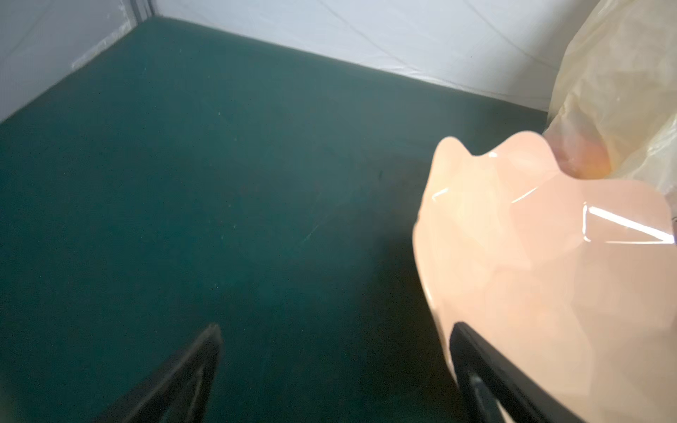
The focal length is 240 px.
what depth is the spot at (100,124) at
Answer: Maybe 20.4 centimeters.
Measure how far the spot at (169,384) and the spot at (239,46) are from each other.
Answer: ~38.7 centimeters
For this image, determine the depth of the spot at (134,352).
Answer: Roughly 12.0 centimeters.
